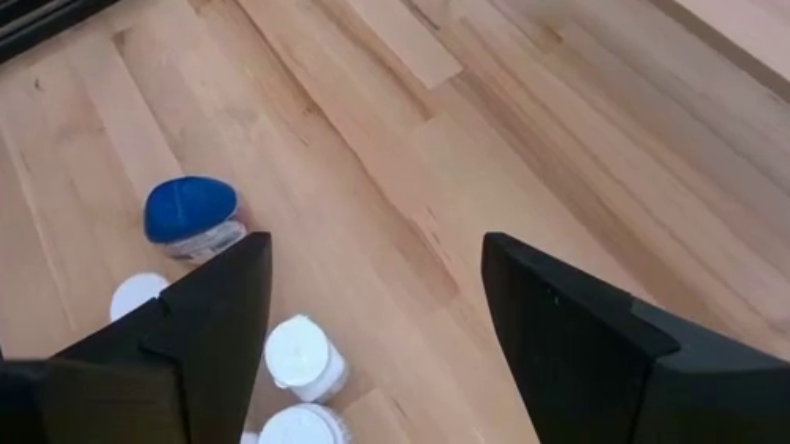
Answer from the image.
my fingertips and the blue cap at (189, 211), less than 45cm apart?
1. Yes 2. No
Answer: 1
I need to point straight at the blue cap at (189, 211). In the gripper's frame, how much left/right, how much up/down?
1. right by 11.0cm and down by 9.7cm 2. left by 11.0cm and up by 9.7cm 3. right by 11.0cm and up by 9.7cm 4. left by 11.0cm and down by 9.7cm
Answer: 4
